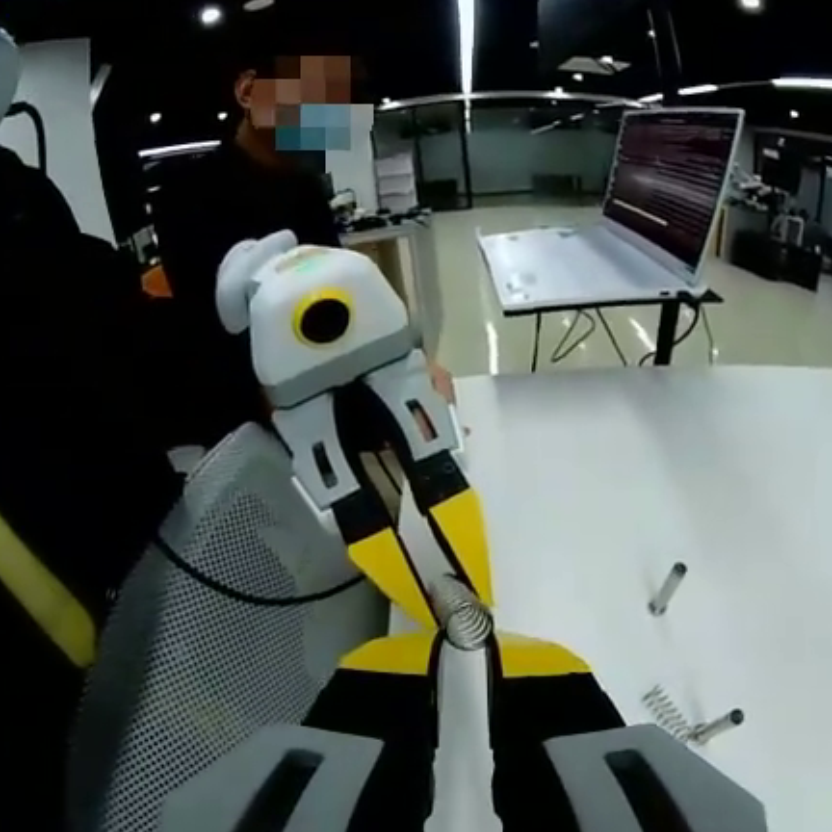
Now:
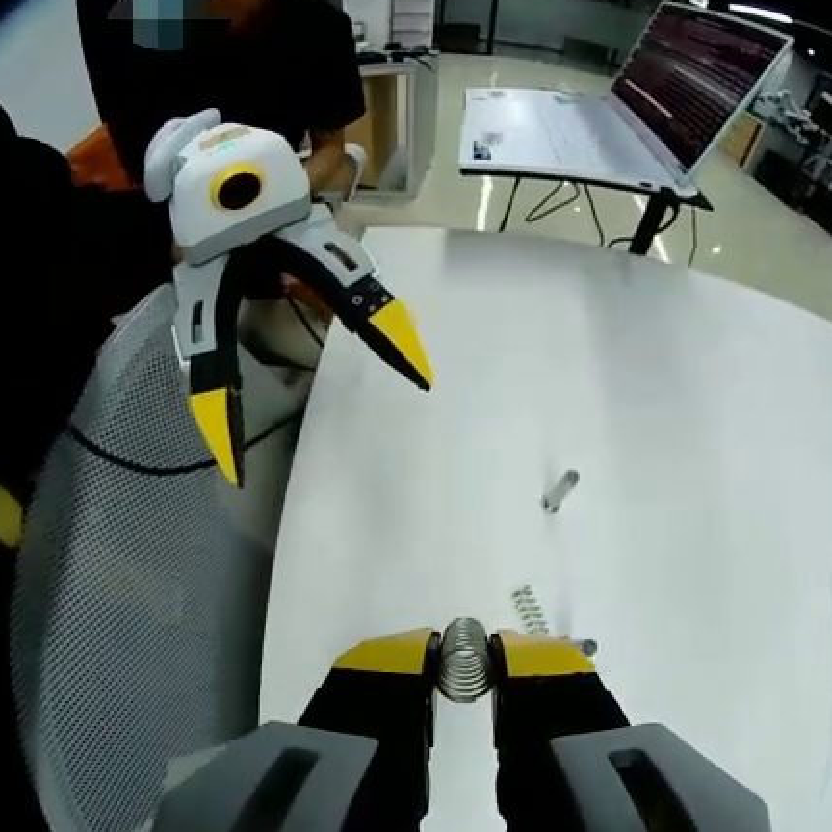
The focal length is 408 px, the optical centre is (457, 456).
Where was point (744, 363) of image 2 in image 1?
[785, 432]
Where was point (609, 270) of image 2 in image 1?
[647, 383]
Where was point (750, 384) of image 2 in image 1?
[796, 449]
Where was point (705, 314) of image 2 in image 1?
[740, 400]
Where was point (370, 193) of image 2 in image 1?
hidden
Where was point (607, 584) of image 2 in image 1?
[726, 664]
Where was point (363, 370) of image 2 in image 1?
hidden
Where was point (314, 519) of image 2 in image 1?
hidden
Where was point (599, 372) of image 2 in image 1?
[667, 477]
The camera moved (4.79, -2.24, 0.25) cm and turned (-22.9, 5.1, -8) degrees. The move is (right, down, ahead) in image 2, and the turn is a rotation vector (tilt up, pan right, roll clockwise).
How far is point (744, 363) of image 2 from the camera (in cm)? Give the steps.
Same point in image 1: (785, 432)
Lens distortion: too large to triangulate
Depth: about 41.7 cm
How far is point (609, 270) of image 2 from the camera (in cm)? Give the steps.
Same point in image 1: (647, 383)
Lens distortion: too large to triangulate
Depth: about 46.7 cm
